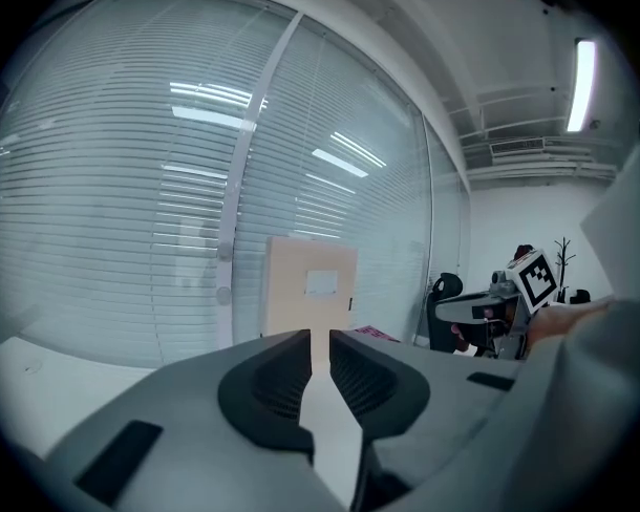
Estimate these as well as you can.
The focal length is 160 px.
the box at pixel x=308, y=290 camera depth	35 cm.
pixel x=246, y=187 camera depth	34 cm.
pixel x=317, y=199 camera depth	46 cm.
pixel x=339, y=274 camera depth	40 cm.
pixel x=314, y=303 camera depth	36 cm.
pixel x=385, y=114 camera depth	63 cm.
